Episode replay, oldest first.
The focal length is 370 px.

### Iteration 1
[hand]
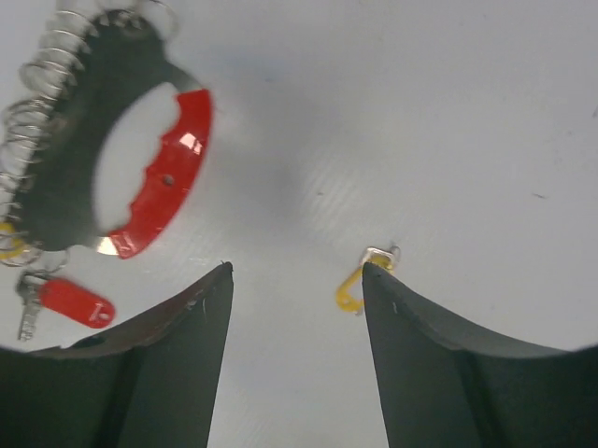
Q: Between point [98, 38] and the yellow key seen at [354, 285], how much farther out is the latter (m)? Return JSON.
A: {"result_m": 0.060}

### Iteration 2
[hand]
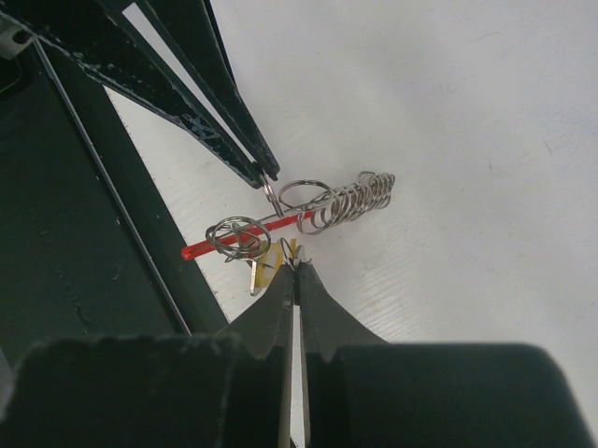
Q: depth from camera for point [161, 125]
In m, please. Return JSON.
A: {"result_m": 0.289}
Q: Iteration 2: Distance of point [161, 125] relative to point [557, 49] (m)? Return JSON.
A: {"result_m": 0.305}
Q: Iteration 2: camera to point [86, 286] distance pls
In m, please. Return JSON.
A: {"result_m": 0.280}
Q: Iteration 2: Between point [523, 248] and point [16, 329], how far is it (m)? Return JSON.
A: {"result_m": 0.388}
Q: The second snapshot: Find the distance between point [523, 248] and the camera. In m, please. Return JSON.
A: {"result_m": 0.258}
